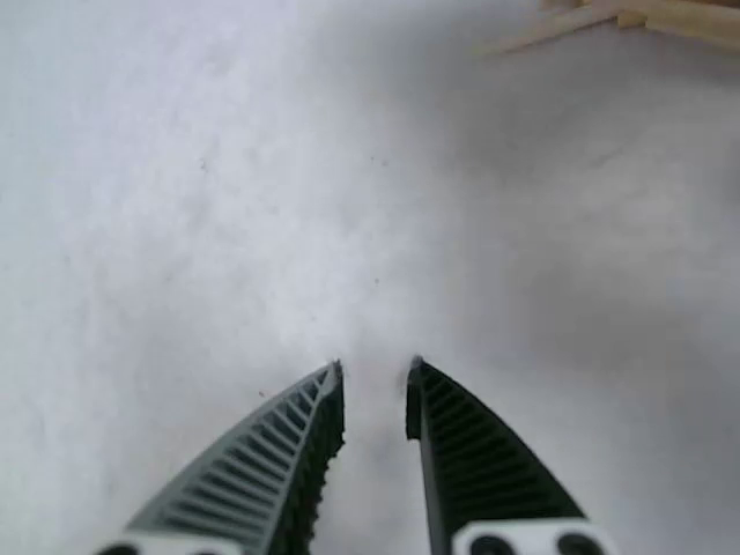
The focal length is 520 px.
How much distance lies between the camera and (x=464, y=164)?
15.0 centimetres

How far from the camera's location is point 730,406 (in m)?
0.119

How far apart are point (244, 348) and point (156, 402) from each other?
34 millimetres

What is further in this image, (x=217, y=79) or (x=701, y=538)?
(x=217, y=79)

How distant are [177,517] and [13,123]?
7.94 inches

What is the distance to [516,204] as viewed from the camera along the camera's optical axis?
14.3 cm

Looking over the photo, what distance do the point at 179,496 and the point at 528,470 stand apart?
58 millimetres

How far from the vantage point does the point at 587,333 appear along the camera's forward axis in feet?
0.431

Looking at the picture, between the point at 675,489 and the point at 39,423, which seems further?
the point at 39,423

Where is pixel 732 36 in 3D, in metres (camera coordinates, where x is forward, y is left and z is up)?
(0.133, -0.093, 0.062)

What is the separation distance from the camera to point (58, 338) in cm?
18.3

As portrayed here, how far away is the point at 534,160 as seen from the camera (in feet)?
0.472

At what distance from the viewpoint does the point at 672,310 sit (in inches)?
4.98

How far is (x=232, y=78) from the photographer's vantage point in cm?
18.3

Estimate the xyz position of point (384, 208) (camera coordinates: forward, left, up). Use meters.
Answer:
(0.155, -0.004, 0.021)

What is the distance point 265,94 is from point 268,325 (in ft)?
0.259

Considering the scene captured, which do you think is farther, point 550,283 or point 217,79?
point 217,79

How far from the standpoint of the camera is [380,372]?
14.6 cm

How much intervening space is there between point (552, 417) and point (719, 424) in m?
0.036

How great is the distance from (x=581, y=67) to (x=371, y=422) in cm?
11.4

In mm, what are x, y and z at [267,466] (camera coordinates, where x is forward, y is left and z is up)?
(95, 18, -34)
